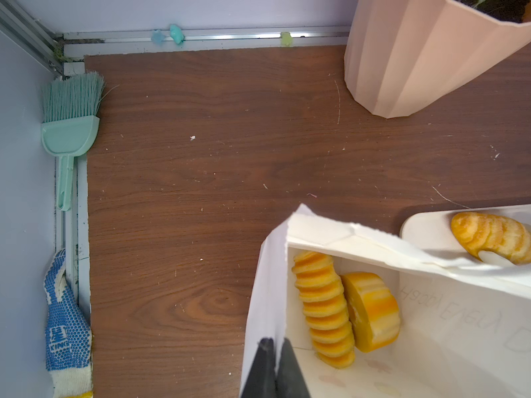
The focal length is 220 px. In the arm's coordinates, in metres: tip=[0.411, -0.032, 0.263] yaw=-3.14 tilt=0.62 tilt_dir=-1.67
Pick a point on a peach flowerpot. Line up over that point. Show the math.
Peach flowerpot: pixel (422, 46)
Spot straight below the gripper: (259, 272)
Gap right in the image ≈ 0.157 m
Gap up in the image ≈ 0.221 m
Image right, in the arm's axes = (cos(yaw), sin(yaw)) = (cos(-3.14), sin(-3.14)) = (-1.000, -0.002)
Image up, in the arm's axes = (-sin(yaw), cos(yaw)) = (0.002, -1.000)
Move = gap right × image right + gap up × image up = 0.157 × (-1.000, -0.002) + 0.221 × (0.002, -1.000) = (-0.157, -0.221) m
Goal = tip + move = (0.411, -0.032) + (-0.157, -0.221) = (0.254, -0.253) m
Length of the move = √((-0.157)² + (-0.221)²) = 0.271 m
Lined up before the move (within 0.02 m)? 0.271 ≥ 0.02, so no
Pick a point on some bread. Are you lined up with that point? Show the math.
Bread: pixel (491, 232)
Spot straight below the gripper: (259, 272)
Gap right in the image ≈ 0.313 m
Gap up in the image ≈ 0.054 m
Image right, in the arm's axes = (cos(yaw), sin(yaw)) = (cos(-3.14), sin(-3.14)) = (-1.000, -0.002)
Image up, in the arm's axes = (-sin(yaw), cos(yaw)) = (0.002, -1.000)
Move = gap right × image right + gap up × image up = 0.313 × (-1.000, -0.002) + 0.054 × (0.002, -1.000) = (-0.313, -0.055) m
Goal = tip + move = (0.411, -0.032) + (-0.313, -0.055) = (0.098, -0.087) m
Length of the move = √((-0.313)² + (-0.055)²) = 0.318 m
Lined up (within 0.02 m)? 0.318 ≥ 0.02, so no
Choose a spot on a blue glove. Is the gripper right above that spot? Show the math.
Blue glove: pixel (68, 335)
Spot straight below the gripper: (259, 272)
Gap right in the image ≈ -0.270 m
Gap up in the image ≈ -0.081 m
Image right, in the arm's axes = (cos(yaw), sin(yaw)) = (cos(-3.14), sin(-3.14)) = (-1.000, -0.002)
Image up, in the arm's axes = (-sin(yaw), cos(yaw)) = (0.002, -1.000)
Move = gap right × image right + gap up × image up = -0.270 × (-1.000, -0.002) + (-0.081) × (0.002, -1.000) = (0.270, 0.082) m
Goal = tip + move = (0.411, -0.032) + (0.270, 0.082) = (0.681, 0.050) m
Length of the move = √(0.270² + 0.082²) = 0.282 m
Lined up (within 0.02 m)? 0.282 ≥ 0.02, so no
